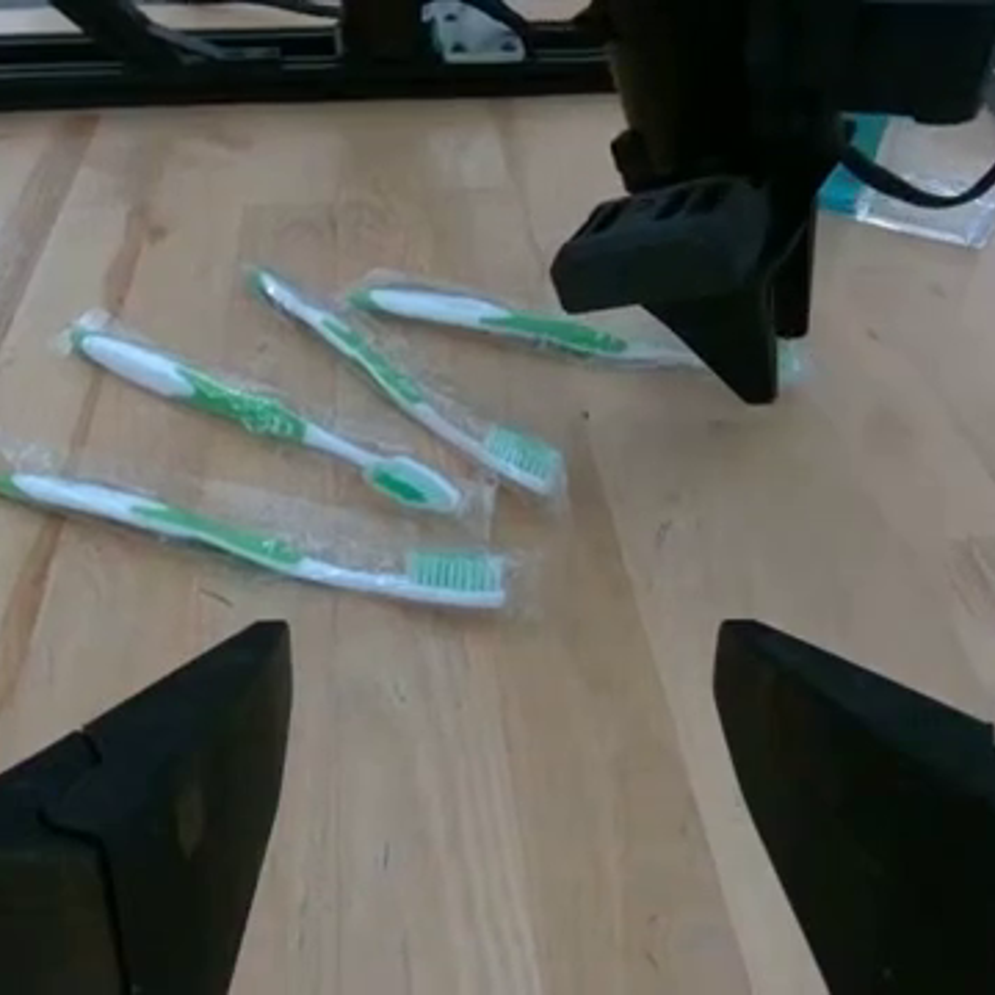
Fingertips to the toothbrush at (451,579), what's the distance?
16.7 cm.
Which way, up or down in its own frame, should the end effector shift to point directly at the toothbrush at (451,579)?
Down.
